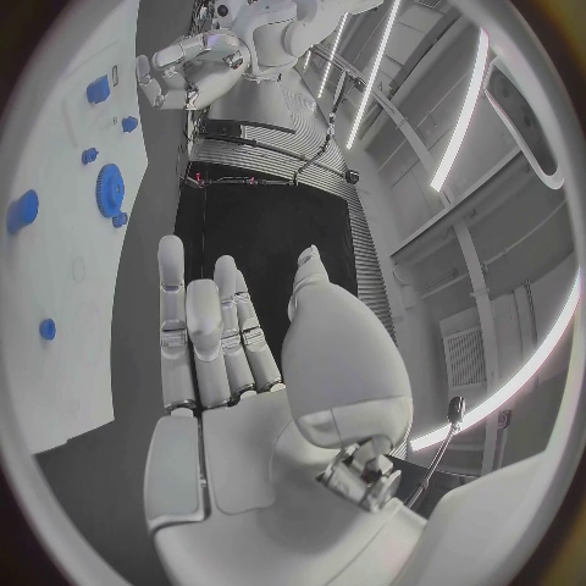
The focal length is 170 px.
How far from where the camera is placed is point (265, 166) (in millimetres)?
1091

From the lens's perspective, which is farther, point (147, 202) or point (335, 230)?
point (335, 230)

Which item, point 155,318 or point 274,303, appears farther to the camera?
point 274,303

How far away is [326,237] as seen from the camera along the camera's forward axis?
1.277m

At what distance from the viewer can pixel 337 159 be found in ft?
6.447

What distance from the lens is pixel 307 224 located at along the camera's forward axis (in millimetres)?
1202

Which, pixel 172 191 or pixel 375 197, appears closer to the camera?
pixel 172 191

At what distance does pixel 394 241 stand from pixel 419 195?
0.818m

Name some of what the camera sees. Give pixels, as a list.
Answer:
- gear (110, 189)

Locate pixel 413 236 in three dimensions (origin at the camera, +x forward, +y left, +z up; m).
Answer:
(1.679, -1.574, 0.573)

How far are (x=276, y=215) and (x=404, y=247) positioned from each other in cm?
178.2

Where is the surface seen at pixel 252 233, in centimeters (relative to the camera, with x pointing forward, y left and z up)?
(99.8, 22.9, 29.9)

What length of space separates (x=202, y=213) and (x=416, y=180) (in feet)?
9.997

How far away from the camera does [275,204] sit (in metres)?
1.101

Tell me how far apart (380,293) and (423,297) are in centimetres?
115.4

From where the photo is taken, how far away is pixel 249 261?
3.179 feet

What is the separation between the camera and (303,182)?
1.295 m

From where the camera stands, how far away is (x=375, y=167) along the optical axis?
2585 mm
